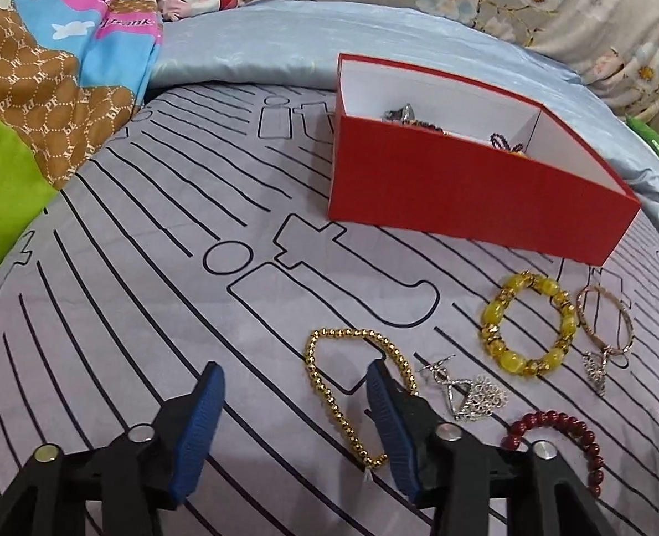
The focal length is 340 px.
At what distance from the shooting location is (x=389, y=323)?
0.511 feet

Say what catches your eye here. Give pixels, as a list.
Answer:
- gold bead chain (350, 394)

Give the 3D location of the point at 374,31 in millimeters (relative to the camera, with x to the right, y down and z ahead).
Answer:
(104, -478, 570)

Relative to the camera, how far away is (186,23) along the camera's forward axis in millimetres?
546

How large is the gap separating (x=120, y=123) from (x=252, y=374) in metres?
0.316

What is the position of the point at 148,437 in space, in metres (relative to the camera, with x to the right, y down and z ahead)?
(-0.041, 0.040, 0.064)

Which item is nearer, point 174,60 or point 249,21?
point 174,60

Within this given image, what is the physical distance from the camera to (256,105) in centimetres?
31.1

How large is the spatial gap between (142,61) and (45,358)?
0.362 meters

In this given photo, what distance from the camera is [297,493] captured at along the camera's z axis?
0.333 ft

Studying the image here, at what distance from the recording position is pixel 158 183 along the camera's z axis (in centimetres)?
20.6

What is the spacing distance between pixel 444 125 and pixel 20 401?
400mm

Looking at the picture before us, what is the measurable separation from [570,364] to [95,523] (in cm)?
23.7

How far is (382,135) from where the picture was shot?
15.7cm

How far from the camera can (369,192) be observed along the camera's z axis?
0.600 feet

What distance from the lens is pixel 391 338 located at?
0.493 ft

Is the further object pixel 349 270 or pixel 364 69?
pixel 364 69

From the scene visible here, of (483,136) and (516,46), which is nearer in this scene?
(483,136)
